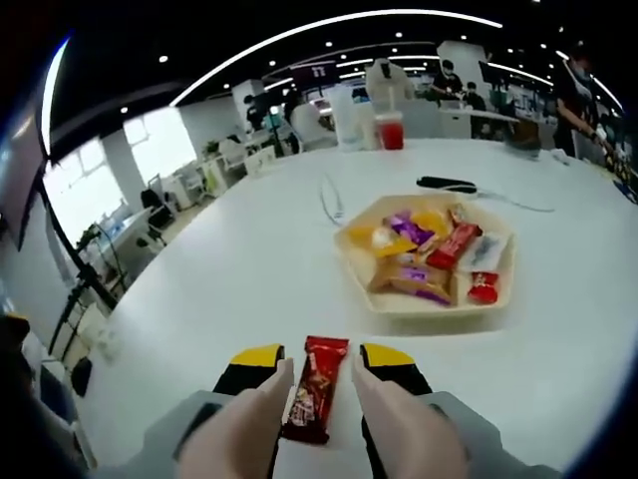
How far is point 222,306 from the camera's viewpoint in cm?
24.4

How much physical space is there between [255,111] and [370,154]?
11.997 ft

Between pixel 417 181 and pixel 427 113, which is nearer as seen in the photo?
pixel 417 181

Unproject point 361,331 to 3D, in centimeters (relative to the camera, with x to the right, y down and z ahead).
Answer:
(3.4, 7.5, 17.7)

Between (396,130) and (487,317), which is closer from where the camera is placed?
(487,317)

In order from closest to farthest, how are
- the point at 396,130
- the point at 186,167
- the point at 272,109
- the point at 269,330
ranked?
the point at 269,330, the point at 396,130, the point at 272,109, the point at 186,167

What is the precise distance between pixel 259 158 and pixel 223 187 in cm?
309.4

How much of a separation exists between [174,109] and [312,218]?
231.51 inches

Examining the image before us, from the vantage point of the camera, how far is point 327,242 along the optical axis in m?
0.297

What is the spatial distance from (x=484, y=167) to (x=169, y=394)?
72.7 cm

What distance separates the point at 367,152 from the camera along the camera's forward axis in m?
0.652

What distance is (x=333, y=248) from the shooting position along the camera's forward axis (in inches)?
11.13

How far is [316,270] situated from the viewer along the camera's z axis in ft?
0.845

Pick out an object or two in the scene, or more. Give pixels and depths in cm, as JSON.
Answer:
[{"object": "red snack bar", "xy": [315, 399], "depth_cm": 12.5}, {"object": "white counter", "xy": [249, 269], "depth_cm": 29.3}]

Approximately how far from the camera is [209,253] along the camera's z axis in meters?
0.365

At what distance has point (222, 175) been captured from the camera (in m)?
3.194

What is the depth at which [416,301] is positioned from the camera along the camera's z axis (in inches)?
7.03

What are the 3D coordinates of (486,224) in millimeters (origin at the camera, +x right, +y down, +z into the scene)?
(206, -30, 206)
